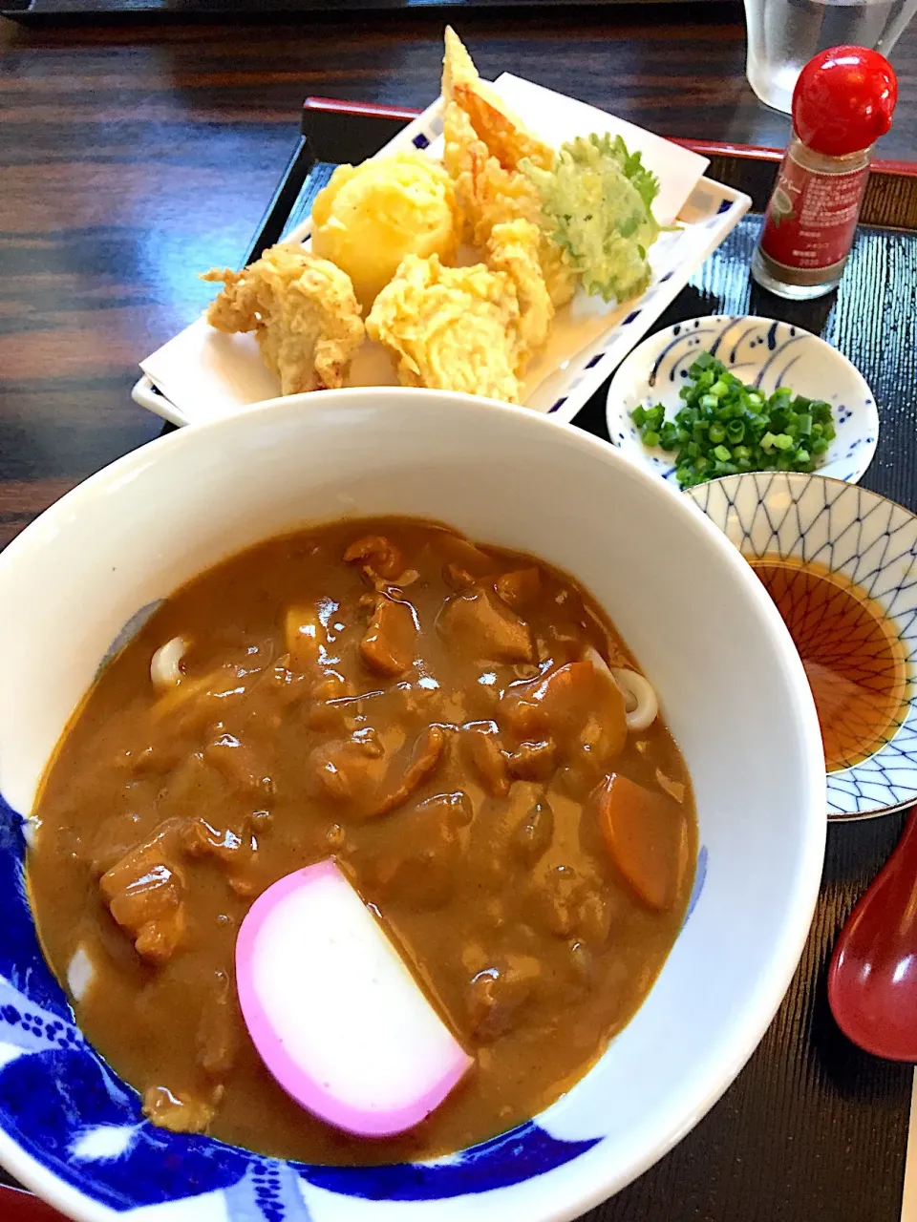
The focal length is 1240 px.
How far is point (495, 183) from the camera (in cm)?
41.3
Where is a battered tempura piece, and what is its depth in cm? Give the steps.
Location: (494, 164)
Opposite edges: (448, 30), (558, 305)
Apparent size = √((558 − 448)² + (305 − 30)²) = 296 px
Real size ≈ 10.0 cm
Depth = focal length × real size / apparent size = 1240 × 10.0 / 296 = 41.9 cm
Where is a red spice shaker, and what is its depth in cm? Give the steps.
Location: (823, 171)
Opposite edges: (786, 296), (860, 47)
Apparent size = √((860 − 786)² + (296 − 47)²) = 260 px
Real size ≈ 7.9 cm
Depth = focal length × real size / apparent size = 1240 × 7.9 / 260 = 37.7 cm
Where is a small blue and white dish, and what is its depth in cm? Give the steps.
Location: (755, 368)
Opposite edges: (615, 375), (872, 395)
Apparent size = √((872 − 615)² + (395 − 375)²) = 258 px
Real size ≈ 8.2 cm
Depth = focal length × real size / apparent size = 1240 × 8.2 / 258 = 39.4 cm
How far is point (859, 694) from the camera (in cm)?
31.9
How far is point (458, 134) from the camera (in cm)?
41.6
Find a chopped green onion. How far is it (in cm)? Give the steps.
Location: (736, 426)
Opposite edges: (631, 418), (834, 432)
Apparent size = √((834 − 631)² + (432 − 418)²) = 203 px
Real size ≈ 6.2 cm
Depth = focal length × real size / apparent size = 1240 × 6.2 / 203 = 37.9 cm
